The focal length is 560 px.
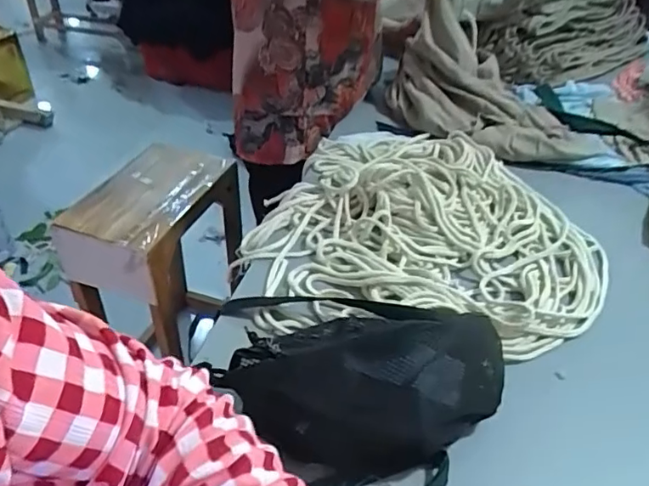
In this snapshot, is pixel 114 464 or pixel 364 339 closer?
pixel 114 464

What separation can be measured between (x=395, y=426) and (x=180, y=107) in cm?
240.9

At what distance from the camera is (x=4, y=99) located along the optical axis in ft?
8.102

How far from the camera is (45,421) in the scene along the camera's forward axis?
0.686ft

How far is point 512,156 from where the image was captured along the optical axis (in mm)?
913

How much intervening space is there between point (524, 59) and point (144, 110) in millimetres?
2067

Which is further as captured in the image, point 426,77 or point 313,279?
point 426,77

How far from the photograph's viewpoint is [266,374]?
1.624ft

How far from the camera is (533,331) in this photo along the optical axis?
618 mm

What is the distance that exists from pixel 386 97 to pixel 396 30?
22.9 centimetres

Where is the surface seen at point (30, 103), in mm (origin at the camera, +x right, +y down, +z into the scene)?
(-1344, -638, 2539)

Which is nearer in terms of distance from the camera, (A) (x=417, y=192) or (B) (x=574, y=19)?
(A) (x=417, y=192)

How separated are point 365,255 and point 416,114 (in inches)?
14.86

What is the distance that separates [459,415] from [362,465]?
96 millimetres

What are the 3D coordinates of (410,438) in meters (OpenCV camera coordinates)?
(0.072, 0.164, 0.467)

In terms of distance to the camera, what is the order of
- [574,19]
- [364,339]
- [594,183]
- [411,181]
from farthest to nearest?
[574,19]
[594,183]
[411,181]
[364,339]

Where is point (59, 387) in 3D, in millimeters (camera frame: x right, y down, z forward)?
(-103, 56, 215)

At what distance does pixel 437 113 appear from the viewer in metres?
0.951

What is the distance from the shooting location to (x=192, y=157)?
4.605 ft

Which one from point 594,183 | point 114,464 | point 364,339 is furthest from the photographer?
point 594,183

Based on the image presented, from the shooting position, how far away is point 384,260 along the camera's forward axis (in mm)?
682

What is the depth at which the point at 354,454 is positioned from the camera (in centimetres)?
48.9

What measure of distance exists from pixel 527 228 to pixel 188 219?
0.749 m
